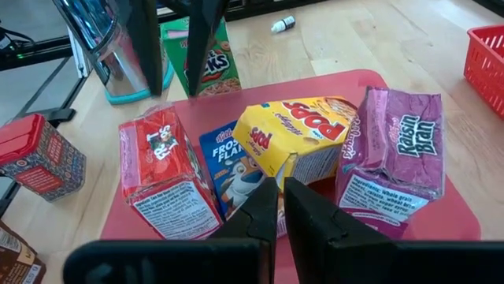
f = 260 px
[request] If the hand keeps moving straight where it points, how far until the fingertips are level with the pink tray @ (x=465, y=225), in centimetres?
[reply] 7.5 centimetres
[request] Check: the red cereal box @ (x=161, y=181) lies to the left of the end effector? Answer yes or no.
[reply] Yes
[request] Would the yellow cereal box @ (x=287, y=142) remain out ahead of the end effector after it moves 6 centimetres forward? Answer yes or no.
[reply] Yes
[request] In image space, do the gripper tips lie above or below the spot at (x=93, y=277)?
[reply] Above
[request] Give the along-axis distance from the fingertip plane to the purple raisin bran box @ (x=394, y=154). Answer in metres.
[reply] 0.023 metres
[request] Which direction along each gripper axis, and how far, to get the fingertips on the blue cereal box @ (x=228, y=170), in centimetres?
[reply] Left 3.3 centimetres; down 5.1 centimetres; forward 11.8 centimetres
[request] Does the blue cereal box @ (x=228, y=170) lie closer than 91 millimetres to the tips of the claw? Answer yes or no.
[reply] No
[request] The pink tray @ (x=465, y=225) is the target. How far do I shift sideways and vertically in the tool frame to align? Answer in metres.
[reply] Right 0.163 metres; down 0.080 metres
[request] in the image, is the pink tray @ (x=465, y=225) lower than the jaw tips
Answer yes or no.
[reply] Yes
